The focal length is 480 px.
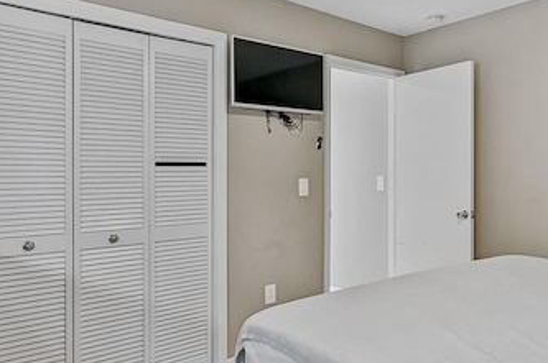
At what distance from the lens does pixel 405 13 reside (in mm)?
3404

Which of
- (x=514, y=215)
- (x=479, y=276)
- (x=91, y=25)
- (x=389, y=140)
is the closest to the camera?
(x=479, y=276)

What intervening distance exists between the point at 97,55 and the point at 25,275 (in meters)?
1.13

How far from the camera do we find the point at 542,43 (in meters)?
2.96

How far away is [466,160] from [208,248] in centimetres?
187

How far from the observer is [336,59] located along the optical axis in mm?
3489

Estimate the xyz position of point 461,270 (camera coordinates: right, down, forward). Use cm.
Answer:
(94, 44, 229)

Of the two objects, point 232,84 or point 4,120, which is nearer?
point 4,120

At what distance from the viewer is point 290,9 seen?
3.27 metres

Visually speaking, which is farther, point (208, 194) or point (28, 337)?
point (208, 194)

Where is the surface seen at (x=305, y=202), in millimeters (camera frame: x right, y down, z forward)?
(237, 150, 3386)

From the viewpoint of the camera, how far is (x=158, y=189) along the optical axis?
2790mm

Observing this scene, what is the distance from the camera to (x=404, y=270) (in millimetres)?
3784

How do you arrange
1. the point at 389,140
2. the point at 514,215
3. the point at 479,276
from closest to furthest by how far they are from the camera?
1. the point at 479,276
2. the point at 514,215
3. the point at 389,140

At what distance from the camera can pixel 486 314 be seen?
1.63m

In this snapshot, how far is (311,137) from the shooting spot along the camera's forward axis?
133 inches

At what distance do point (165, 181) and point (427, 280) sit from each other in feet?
5.05

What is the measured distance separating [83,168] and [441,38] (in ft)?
9.00

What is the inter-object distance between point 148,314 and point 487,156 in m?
2.48

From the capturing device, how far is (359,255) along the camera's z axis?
169 inches

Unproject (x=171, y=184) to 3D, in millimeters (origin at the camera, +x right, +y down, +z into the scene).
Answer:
(-563, 16, 2832)

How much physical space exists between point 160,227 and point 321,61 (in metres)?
1.61

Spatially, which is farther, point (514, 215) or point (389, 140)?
point (389, 140)
